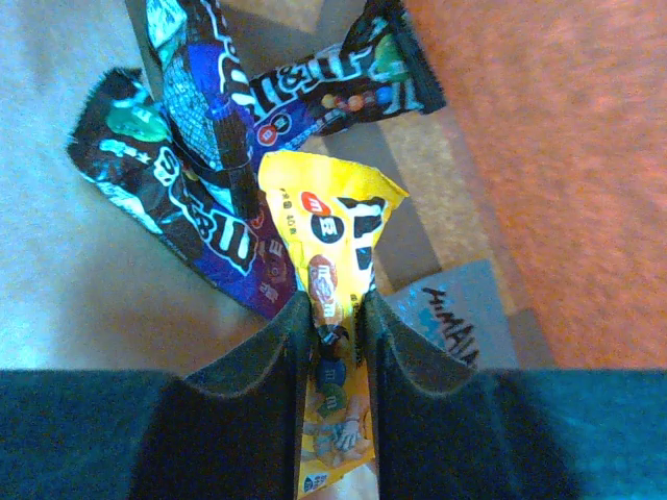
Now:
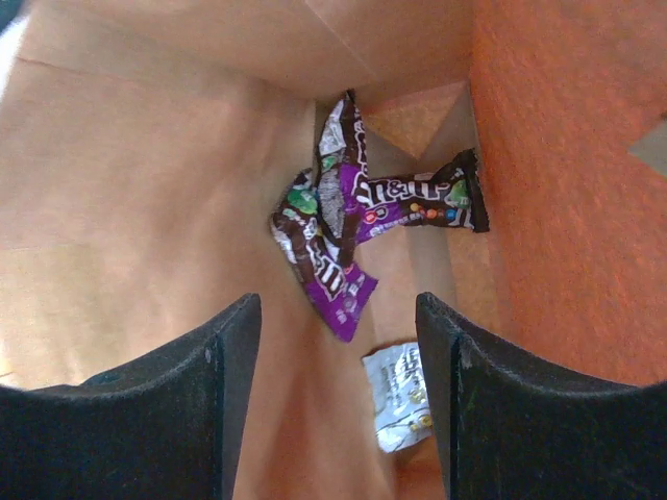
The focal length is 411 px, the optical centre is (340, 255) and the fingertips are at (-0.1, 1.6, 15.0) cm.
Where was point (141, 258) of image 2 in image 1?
out of view
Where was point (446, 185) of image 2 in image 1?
[366, 50]
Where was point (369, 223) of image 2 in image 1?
[269, 144]
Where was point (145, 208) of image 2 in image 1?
out of view
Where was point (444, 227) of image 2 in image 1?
[379, 121]
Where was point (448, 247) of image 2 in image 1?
[391, 151]
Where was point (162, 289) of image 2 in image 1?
out of view
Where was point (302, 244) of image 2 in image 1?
[160, 197]
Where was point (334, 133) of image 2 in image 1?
[163, 4]
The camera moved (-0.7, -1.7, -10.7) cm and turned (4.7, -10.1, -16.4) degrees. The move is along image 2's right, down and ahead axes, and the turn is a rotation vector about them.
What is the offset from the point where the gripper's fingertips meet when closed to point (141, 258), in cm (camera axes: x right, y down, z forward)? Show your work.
Match in image 1: out of view, so can't triangulate
Depth by eye ≈ 18.5 cm
Right of the camera = (x − centre x) × depth ÷ focal length = (141 − 340) × 18.5 ÷ 411 = -9.0 cm
Down from the camera = (y − centre y) × depth ÷ focal length = (258 − 255) × 18.5 ÷ 411 = 0.1 cm
From the fingertips = (right, down, depth) − fingertips = (-9.0, 0.1, 18.5) − (-0.1, 1.6, 15.0) = (-8.9, -1.5, 3.5) cm
Is that point where the fingertips would close? no
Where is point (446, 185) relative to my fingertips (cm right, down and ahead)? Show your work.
Match in image 1: (366, 50)
Lens distortion: small
Corrected for the turn = (366, 50) rotated by (-4.7, 10.1, 16.4) degrees = (490, 109)
Shift in y = 109 − 185 = -76 px
Pixels from centre = 109 − 255 = -146 px
Depth = (focal length × move down − pixels from centre × move ahead) ÷ shift = (411 × (-1.7) − (-146) × (-10.7)) ÷ (-76) = (-698.7 − 1562.2) ÷ (-76) = -2260.9 ÷ (-76) = 29.7 cm
Right of the camera = (x − centre x) × depth ÷ focal length = (446 − 340) × 29.7 ÷ 411 = 7.7 cm
Down from the camera = (y − centre y) × depth ÷ focal length = (185 − 255) × 29.7 ÷ 411 = -5.1 cm
From the fingertips = (right, down, depth) − fingertips = (7.7, -5.1, 29.7) − (-0.1, 1.6, 15.0) = (7.8, -6.7, 14.7) cm
Is that point where the fingertips would close? no
